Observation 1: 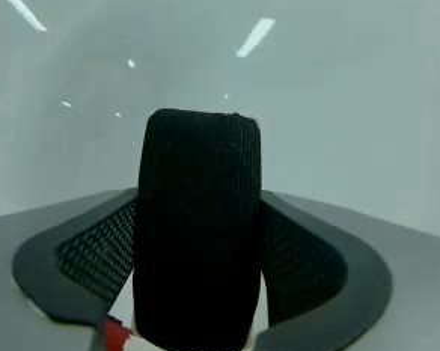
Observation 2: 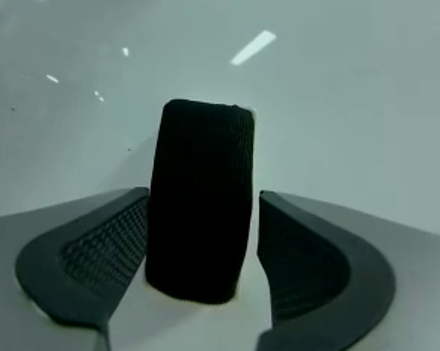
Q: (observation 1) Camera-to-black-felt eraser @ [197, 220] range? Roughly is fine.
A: 10 cm.
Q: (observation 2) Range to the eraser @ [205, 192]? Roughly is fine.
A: 10 cm.
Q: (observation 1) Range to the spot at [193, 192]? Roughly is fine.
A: 10 cm.
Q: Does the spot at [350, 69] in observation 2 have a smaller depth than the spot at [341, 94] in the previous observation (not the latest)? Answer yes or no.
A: Yes.
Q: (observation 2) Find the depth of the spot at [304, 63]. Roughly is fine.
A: 13 cm.
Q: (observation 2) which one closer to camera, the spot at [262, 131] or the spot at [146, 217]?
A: The spot at [146, 217].
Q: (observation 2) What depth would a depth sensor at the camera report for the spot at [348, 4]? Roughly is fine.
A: 13 cm.
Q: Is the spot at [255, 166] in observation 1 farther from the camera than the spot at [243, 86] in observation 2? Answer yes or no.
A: No.
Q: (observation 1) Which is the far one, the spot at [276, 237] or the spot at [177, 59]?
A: The spot at [177, 59].
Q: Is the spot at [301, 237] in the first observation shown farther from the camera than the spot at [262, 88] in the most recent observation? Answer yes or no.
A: No.
